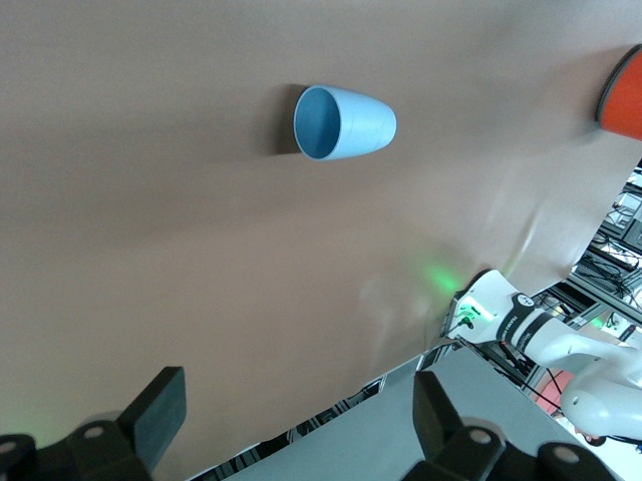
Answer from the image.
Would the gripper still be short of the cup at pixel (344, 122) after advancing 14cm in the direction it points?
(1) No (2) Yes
2
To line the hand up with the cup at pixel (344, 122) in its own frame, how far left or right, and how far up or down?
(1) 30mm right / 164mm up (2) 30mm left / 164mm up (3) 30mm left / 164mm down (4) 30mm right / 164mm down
1
